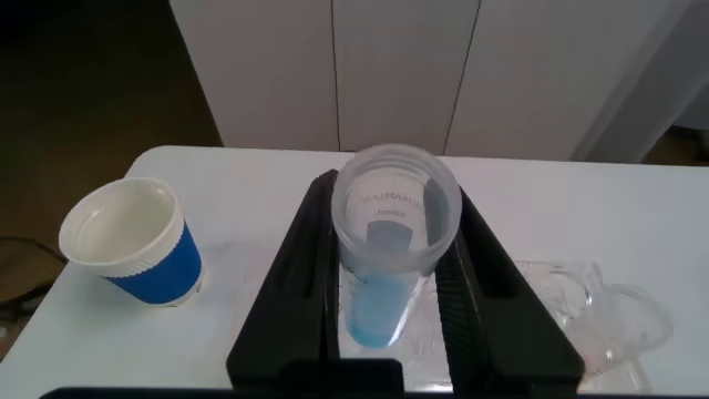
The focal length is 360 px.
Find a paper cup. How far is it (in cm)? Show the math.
Pixel: (124, 232)
Endpoints: (81, 201), (202, 269)
Span in the image = √((202 - 81)² + (269 - 201)²) = 139 px
True span ≈ 10.5 cm
Distance = focal length × true span / span in the image = 360 × 10.5 / 139 = 27.2 cm
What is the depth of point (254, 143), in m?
1.246
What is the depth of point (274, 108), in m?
1.157
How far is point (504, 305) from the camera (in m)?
0.076
